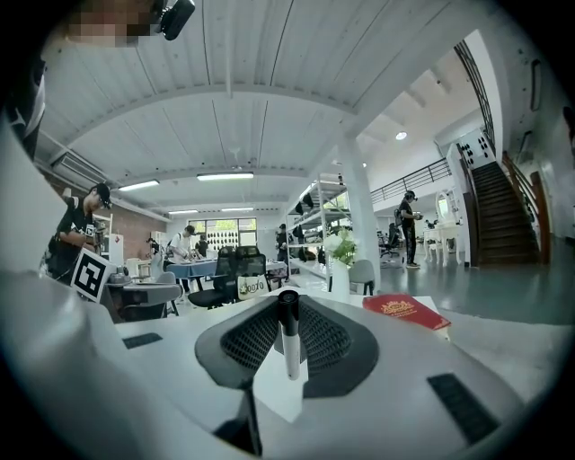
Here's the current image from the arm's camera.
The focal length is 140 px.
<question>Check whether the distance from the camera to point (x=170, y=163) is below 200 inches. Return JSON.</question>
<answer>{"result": true}</answer>
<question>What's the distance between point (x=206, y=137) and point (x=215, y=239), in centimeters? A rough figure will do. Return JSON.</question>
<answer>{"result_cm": 331}</answer>
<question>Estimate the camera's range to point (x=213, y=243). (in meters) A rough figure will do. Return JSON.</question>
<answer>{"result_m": 4.28}</answer>
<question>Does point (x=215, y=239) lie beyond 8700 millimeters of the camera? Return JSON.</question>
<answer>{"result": false}</answer>
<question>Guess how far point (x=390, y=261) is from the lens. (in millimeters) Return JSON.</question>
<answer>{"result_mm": 3428}</answer>
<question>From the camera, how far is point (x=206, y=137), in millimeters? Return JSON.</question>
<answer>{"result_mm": 1819}</answer>
